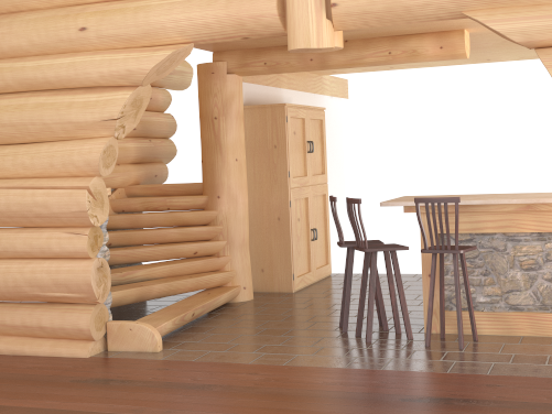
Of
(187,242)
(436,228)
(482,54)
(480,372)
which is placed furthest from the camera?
(482,54)

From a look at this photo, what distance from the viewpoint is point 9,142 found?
9.11 meters

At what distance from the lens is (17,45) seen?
347 inches

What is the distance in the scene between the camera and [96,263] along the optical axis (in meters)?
8.74

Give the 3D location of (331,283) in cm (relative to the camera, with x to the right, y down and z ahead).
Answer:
(73, 102, 1326)

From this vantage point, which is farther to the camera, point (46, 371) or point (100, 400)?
point (46, 371)

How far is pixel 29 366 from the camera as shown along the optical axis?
27.7 feet

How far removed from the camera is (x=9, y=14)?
29.3ft

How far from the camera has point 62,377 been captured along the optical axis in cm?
796

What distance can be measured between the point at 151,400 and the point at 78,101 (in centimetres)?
300

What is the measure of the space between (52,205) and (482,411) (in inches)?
165

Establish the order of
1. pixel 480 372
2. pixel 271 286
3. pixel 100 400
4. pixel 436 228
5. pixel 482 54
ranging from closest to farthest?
pixel 100 400 < pixel 480 372 < pixel 436 228 < pixel 271 286 < pixel 482 54

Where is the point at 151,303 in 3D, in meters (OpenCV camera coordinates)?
(-1.53, 1.18, 11.95)

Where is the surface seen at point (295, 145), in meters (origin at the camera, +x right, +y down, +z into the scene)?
(0.25, -0.80, 12.85)

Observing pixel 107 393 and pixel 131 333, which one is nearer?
pixel 107 393

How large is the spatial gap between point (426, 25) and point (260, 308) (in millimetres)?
3647

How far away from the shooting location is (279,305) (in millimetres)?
11459

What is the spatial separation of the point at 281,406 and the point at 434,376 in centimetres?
144

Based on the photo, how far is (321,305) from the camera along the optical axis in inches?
447

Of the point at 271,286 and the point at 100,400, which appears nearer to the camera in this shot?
the point at 100,400

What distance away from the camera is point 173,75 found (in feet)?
43.7

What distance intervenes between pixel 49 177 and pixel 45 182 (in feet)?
0.40

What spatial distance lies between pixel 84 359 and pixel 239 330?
1815mm
